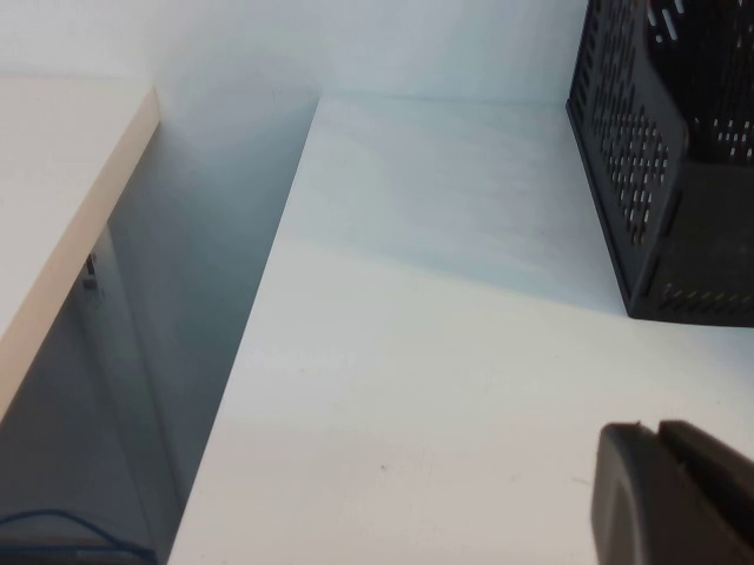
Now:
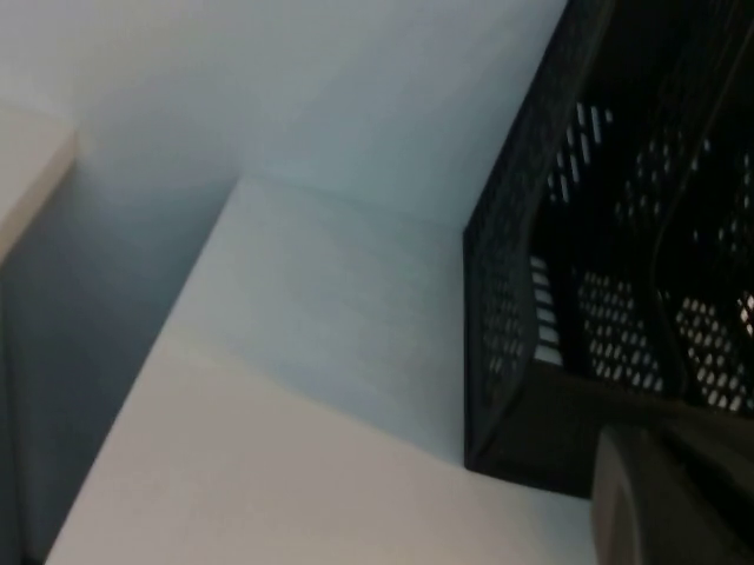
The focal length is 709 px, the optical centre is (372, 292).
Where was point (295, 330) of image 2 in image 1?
[406, 217]
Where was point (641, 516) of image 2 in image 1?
on the gripper
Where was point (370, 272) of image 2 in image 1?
[474, 156]
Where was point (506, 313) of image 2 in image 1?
[639, 139]
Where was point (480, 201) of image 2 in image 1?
[579, 62]
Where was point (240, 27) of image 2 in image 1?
out of view
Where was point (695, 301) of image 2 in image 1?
out of view
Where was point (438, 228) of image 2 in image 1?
[538, 106]
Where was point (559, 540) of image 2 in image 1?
[753, 369]
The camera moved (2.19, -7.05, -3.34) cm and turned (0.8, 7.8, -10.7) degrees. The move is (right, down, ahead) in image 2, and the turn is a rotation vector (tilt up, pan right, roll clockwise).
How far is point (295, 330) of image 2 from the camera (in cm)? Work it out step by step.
Same point in image 1: (406, 217)
Lens distortion: small
Corrected for the turn = (406, 217) rotated by (-0.8, -7.8, 10.7) degrees = (322, 225)
Disparity in y = 225 − 330 = -105 px
Pixels from centre = 225 − 292 = -67 px
Depth = (focal length × move down − pixels from centre × move ahead) ÷ disparity = (709 × (-7.05) − (-67) × (-3.34)) ÷ (-105) = (-4998.45 − 223.78) ÷ (-105) = -5222.23 ÷ (-105) = 49.7 cm
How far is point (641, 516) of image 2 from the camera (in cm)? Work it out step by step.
Same point in image 1: it moves with the camera, so can't triangulate
Estimated depth ≈ 8.4 cm
